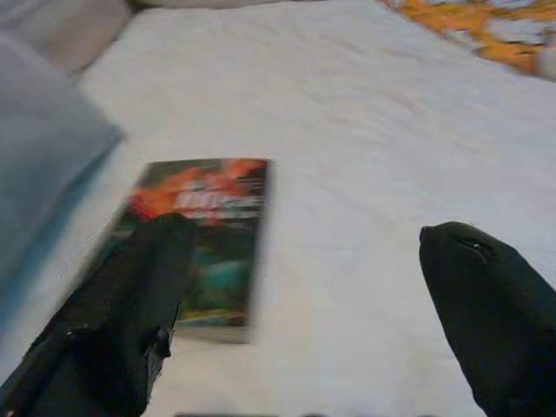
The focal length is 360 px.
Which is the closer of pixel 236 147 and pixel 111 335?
pixel 111 335

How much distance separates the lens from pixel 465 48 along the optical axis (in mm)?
689

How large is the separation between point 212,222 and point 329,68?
1.473ft

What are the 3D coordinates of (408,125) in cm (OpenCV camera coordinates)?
(17.4, -11.5, 48.4)

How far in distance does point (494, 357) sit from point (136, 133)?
19.96 inches

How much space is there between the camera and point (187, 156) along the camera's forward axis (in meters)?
0.45

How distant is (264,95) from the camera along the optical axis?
0.57m

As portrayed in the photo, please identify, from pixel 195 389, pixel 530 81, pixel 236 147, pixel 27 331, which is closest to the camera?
pixel 195 389

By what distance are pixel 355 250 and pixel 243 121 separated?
27.7 cm

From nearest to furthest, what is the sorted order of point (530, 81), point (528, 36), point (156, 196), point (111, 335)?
point (111, 335), point (156, 196), point (530, 81), point (528, 36)

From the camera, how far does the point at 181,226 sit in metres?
0.09

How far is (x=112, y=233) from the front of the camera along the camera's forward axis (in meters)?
0.33

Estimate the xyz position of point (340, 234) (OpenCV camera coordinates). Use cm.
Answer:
(5.6, 2.3, 33.7)

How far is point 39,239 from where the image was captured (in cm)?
29.7

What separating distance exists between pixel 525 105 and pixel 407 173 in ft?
0.85

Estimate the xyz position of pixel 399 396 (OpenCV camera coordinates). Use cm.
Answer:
(7.8, 12.5, 23.6)

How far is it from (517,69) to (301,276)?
569mm

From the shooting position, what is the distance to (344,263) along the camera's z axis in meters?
0.31

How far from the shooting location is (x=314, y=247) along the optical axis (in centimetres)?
32.5

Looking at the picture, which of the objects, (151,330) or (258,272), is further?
(258,272)

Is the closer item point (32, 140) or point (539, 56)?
point (32, 140)

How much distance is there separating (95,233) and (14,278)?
0.281ft

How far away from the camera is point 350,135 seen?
46.8cm
